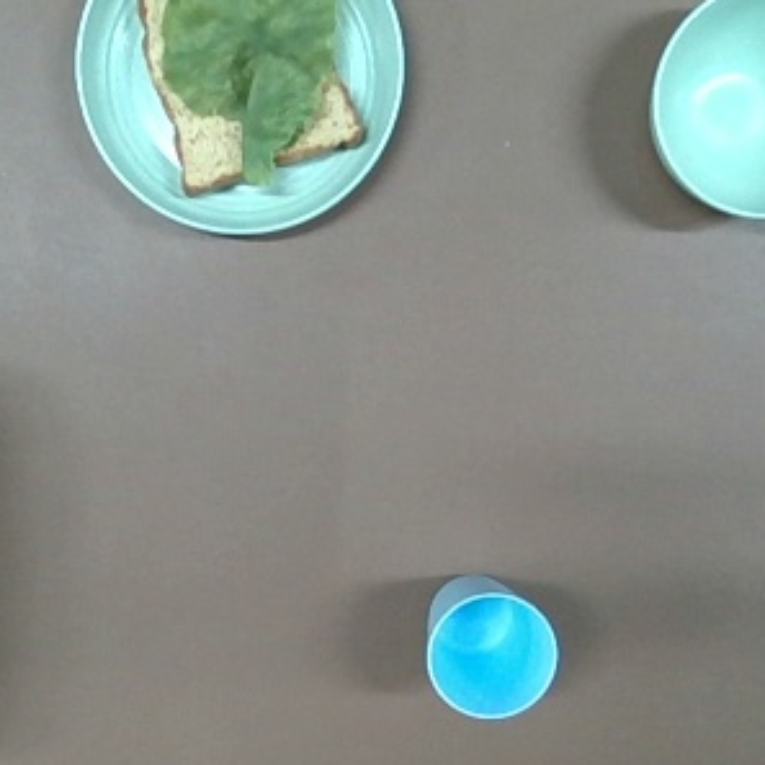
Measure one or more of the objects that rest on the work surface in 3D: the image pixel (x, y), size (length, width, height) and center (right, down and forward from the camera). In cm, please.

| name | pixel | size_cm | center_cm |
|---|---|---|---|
| blue cup | [493, 652] | [7.8, 7.4, 7.3] | [6.5, 16.0, 63.1] |

